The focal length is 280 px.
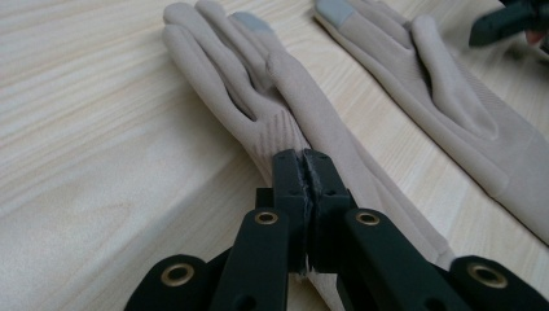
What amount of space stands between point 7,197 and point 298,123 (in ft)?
0.402

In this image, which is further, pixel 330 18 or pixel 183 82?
pixel 330 18

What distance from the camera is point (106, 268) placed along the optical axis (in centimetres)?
10.9

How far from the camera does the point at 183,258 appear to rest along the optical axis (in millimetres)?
60

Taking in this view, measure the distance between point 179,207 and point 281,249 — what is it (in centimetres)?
8.1

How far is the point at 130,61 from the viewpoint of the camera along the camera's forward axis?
0.153 metres

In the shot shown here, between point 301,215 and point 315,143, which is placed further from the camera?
point 315,143

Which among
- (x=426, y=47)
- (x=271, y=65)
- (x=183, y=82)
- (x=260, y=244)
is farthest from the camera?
(x=426, y=47)

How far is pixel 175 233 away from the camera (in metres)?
0.122

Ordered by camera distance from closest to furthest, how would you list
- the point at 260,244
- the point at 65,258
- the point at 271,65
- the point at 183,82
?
the point at 260,244 < the point at 65,258 < the point at 271,65 < the point at 183,82

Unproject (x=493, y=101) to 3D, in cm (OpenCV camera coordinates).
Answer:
(18.0, -4.4, 22.8)

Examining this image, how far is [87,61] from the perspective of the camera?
145 mm

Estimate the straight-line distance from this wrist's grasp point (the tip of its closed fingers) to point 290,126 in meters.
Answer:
0.024

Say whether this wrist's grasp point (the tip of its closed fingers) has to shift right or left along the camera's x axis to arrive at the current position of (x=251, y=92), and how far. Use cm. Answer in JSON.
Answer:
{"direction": "left", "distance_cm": 2.1}

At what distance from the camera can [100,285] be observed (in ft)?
0.349

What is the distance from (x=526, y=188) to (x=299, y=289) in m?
0.185

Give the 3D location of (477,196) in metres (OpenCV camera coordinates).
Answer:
(0.136, 0.027, 0.188)

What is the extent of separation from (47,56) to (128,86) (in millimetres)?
41

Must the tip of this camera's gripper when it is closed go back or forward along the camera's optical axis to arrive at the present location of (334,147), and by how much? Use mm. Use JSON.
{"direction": "forward", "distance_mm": 21}

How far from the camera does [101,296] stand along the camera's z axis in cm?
10.5

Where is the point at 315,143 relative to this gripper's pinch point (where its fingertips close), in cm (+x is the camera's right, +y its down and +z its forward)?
(0.9, -1.3, 1.7)

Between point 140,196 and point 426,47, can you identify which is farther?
point 426,47

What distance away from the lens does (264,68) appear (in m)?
0.154

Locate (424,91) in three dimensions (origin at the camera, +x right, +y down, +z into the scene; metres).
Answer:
(0.112, -0.048, 0.210)

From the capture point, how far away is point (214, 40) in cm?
15.7

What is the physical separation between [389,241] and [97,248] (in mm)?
109

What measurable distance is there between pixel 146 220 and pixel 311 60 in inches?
5.81
